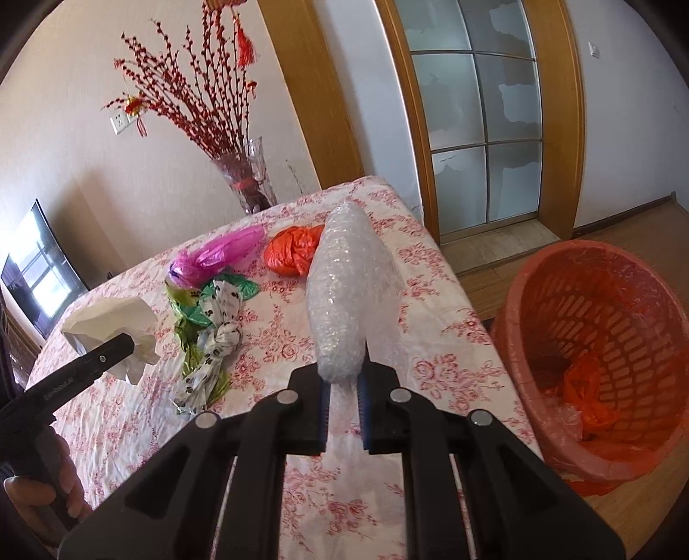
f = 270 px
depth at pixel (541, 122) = 39.5 inches.
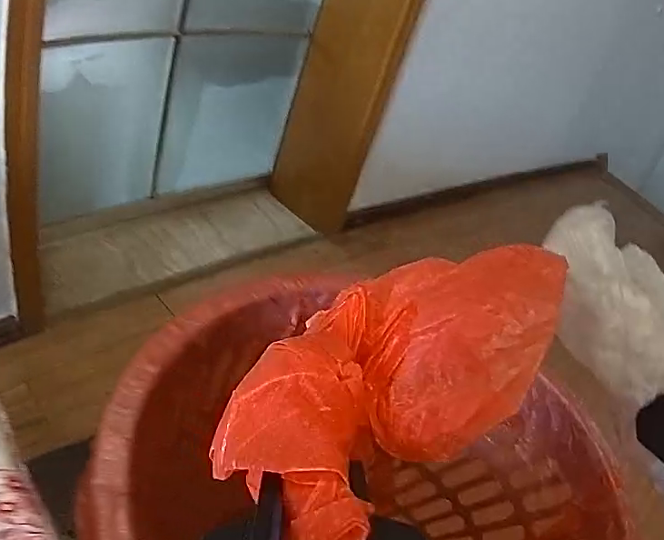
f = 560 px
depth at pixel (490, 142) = 88.3 inches.
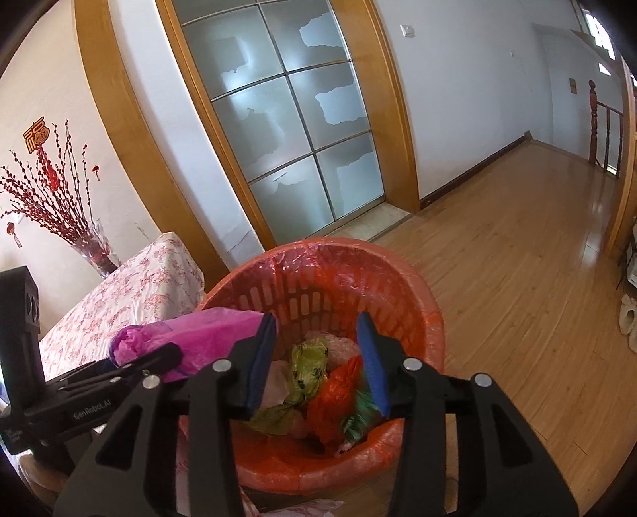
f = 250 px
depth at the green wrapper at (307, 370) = 13.3 inches.
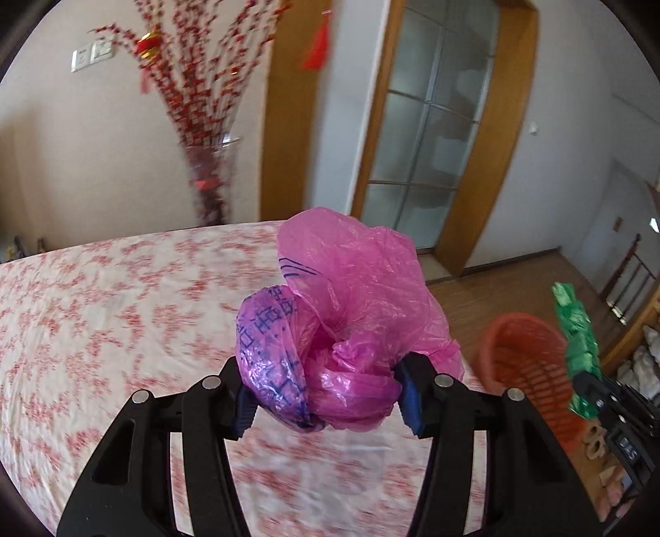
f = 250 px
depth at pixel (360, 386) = 2.9 inches.
